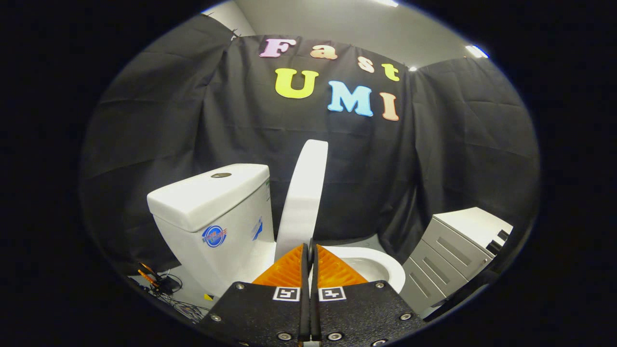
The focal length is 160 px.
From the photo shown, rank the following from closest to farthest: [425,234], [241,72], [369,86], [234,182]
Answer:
[234,182] < [425,234] < [241,72] < [369,86]

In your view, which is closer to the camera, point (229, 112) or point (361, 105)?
point (229, 112)

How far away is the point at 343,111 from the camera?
990 millimetres

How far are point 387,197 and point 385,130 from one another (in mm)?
599

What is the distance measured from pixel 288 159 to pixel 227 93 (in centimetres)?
71.3

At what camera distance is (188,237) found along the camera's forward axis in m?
0.130

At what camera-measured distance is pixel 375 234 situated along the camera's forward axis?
1204mm

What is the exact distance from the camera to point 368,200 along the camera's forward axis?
1.117 metres

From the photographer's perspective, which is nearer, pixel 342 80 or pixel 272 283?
pixel 272 283

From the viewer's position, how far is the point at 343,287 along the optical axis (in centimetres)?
6.9

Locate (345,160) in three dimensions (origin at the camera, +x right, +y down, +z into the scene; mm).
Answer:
(218, -151, 1031)

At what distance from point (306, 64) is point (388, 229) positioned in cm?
164.4

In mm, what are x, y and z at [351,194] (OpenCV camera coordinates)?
(270, 117, 1080)

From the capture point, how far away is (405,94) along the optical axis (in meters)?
1.051

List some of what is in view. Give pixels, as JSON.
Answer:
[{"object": "toilet lid", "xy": [303, 193]}, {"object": "drawer cabinet", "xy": [453, 250]}]

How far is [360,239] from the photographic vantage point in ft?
3.755

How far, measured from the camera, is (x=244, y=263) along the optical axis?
231 mm

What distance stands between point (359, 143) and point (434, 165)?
0.572 metres
